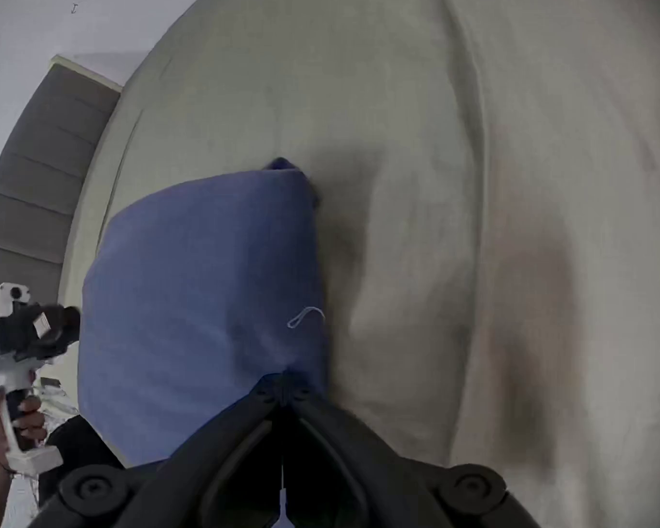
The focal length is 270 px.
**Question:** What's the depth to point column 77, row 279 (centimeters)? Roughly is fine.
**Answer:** I'd estimate 37 centimeters.

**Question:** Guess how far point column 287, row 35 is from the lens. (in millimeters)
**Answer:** 182 millimeters, roughly.

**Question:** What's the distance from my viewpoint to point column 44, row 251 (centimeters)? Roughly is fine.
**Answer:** Approximately 53 centimeters.

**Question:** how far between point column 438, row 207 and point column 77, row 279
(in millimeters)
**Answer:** Close to 597 millimeters.

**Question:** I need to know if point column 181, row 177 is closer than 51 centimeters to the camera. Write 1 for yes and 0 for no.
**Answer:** 1

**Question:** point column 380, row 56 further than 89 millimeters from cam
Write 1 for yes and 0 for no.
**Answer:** 1

